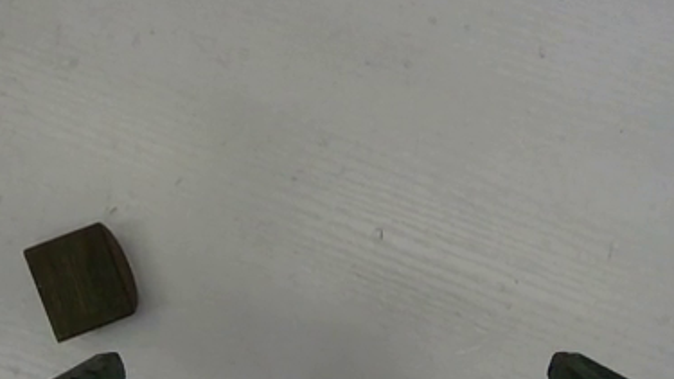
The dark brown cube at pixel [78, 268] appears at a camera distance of 247 mm.
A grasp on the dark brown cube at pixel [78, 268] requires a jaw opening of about 31 mm.
